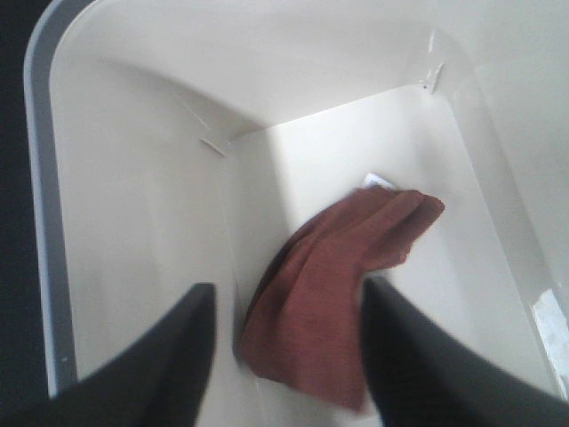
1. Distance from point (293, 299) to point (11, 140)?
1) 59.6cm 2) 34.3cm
2
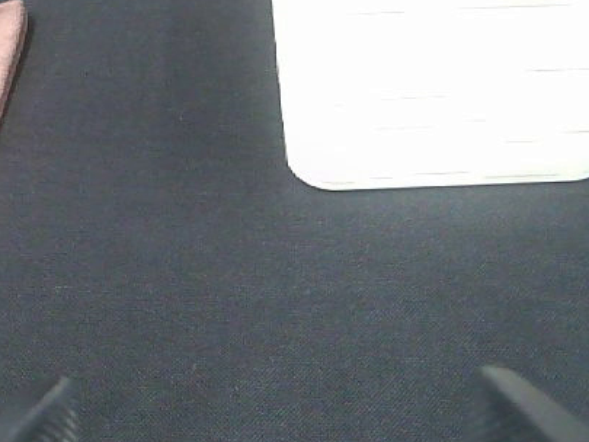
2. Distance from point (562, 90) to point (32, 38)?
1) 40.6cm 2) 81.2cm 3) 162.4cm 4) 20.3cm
1
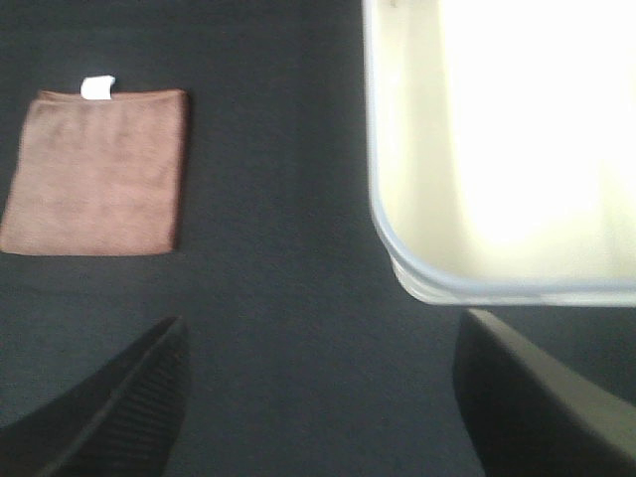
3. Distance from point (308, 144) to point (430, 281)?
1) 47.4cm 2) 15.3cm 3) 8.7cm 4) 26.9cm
4
